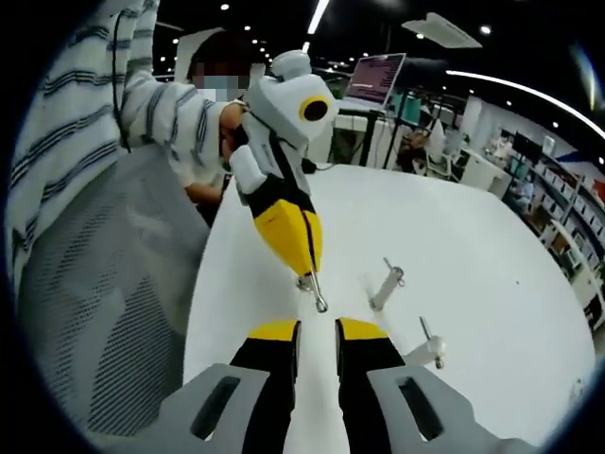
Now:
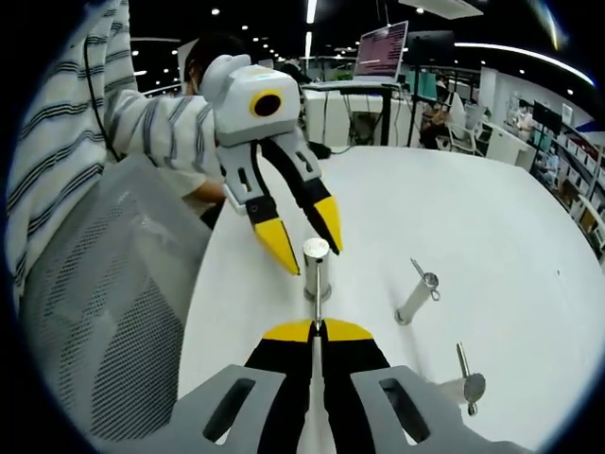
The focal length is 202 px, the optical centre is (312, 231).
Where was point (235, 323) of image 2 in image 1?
[237, 306]
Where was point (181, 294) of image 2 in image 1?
[181, 281]
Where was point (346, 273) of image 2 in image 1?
[330, 270]
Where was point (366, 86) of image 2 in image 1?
[355, 110]
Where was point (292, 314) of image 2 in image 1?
[287, 299]
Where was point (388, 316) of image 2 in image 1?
[365, 304]
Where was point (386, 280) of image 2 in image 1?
[362, 277]
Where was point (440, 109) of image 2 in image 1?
[420, 133]
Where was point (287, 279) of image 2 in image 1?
[281, 271]
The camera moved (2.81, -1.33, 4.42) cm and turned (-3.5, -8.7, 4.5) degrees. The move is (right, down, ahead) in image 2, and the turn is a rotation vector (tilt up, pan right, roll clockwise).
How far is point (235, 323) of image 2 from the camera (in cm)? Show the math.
In image 1: (237, 306)
Lens distortion: too large to triangulate
Depth ≈ 16.4 cm
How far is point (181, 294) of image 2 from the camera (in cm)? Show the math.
In image 1: (181, 281)
Lens distortion: too large to triangulate
Depth ≈ 19.9 cm
